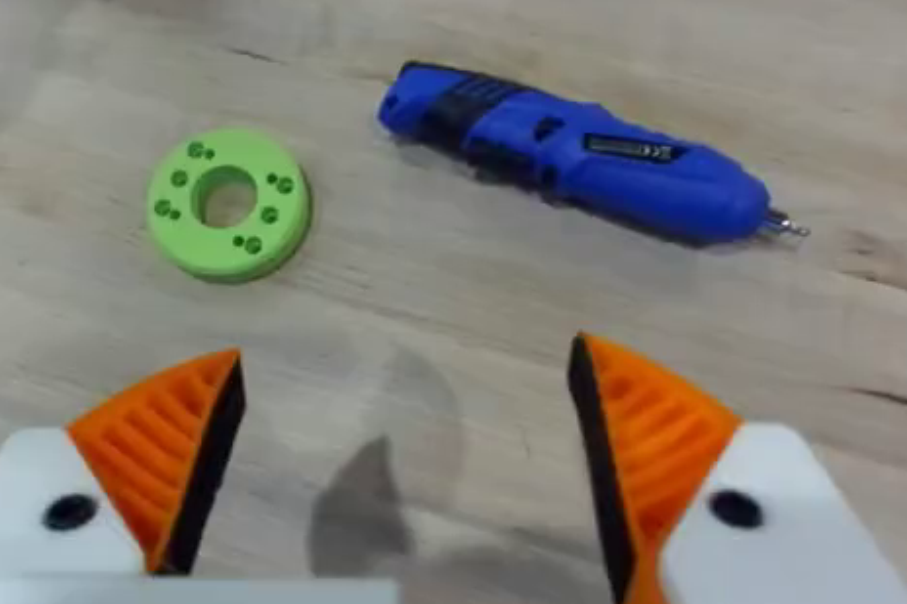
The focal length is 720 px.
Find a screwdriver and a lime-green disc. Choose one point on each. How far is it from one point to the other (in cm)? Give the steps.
Screwdriver: at (579, 151), depth ≈ 36.7 cm
Lime-green disc: at (229, 204), depth ≈ 41.6 cm
Offset in the image plane ≈ 19.1 cm
Depth offset = 41.6 - 36.7 = 4.9 cm
Distance = √(offset in the image plane² + depth offset²) = √(19.1² + 4.9²) = 19.7 cm
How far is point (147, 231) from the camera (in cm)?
41.8
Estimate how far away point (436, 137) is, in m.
0.397
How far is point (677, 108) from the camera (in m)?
0.413
